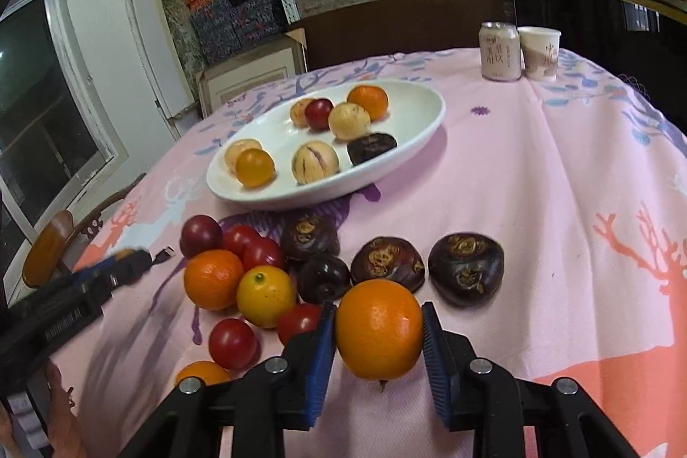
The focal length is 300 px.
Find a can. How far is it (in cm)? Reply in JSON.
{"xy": [498, 38], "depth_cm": 33.0}
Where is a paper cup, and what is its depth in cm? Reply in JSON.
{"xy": [540, 42], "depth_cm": 31.7}
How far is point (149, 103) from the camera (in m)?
0.975
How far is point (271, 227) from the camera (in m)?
0.235
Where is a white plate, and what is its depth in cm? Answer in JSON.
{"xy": [416, 107], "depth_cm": 30.0}
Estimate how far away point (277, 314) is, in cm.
15.1
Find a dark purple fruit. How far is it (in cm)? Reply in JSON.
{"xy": [466, 264], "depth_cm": 14.5}
